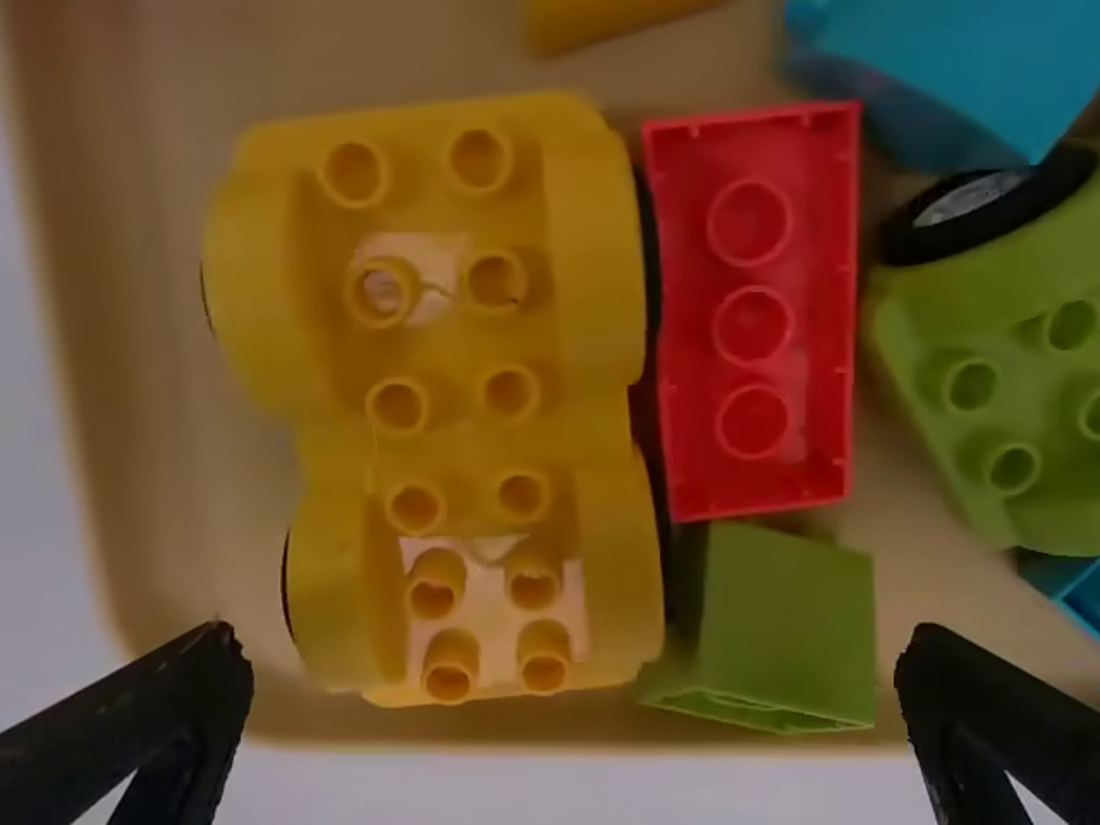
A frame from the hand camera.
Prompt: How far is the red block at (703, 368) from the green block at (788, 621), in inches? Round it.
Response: 2 inches

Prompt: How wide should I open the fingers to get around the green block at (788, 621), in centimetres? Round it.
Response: 3 centimetres

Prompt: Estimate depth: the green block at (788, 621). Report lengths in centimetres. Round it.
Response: 11 centimetres

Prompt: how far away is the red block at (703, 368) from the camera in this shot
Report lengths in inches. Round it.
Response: 4 inches

